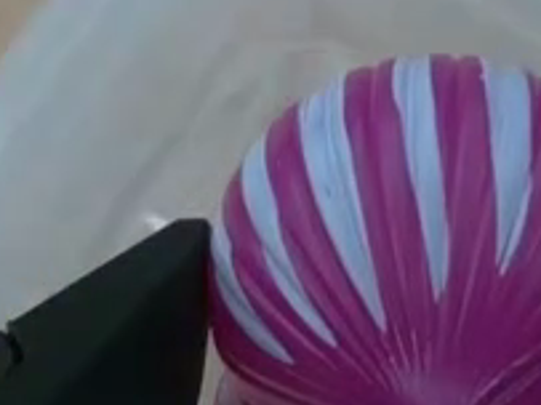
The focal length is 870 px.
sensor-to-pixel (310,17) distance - 18.5 cm.
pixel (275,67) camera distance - 18.4 cm.
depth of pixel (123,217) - 18.4 cm.
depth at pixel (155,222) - 18.3 cm.
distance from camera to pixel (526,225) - 8.8 cm.
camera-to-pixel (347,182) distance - 9.1 cm.
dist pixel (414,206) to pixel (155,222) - 10.2 cm.
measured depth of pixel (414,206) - 8.9 cm.
